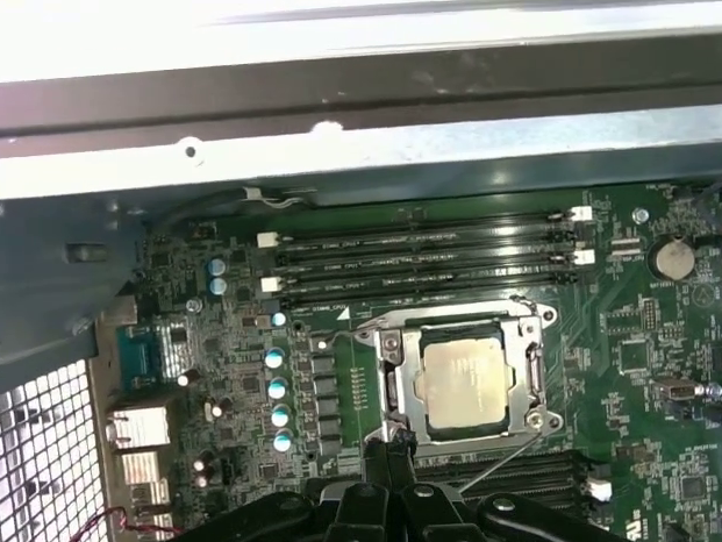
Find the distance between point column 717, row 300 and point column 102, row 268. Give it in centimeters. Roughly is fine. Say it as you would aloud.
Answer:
Twenty-nine centimetres.
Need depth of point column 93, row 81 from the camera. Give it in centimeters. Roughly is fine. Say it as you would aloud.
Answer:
Seven centimetres.
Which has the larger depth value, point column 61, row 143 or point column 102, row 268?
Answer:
Point column 102, row 268.
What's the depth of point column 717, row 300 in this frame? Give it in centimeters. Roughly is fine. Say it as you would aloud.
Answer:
Twenty-four centimetres.
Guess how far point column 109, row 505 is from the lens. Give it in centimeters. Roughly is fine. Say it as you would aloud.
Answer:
Nineteen centimetres.
